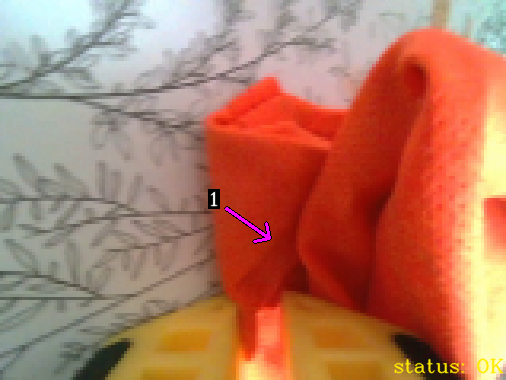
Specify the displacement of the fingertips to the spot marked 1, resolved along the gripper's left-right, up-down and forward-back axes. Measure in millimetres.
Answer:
2 mm right, 26 mm up and 4 mm back.
